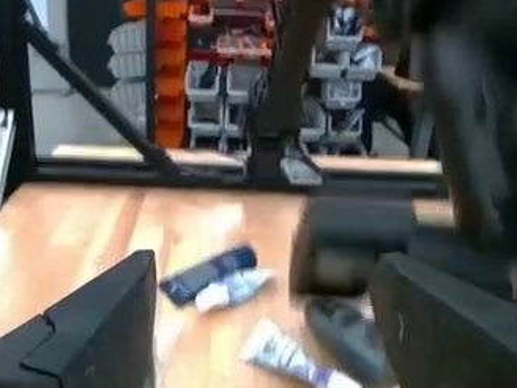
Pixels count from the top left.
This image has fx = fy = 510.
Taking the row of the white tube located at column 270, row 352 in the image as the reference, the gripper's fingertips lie above it.
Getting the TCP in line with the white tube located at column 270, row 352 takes 1.3 inches to the right and 8.4 inches down.
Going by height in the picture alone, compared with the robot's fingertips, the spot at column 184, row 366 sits lower.
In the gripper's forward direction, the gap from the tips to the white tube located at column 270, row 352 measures 9.4 inches.
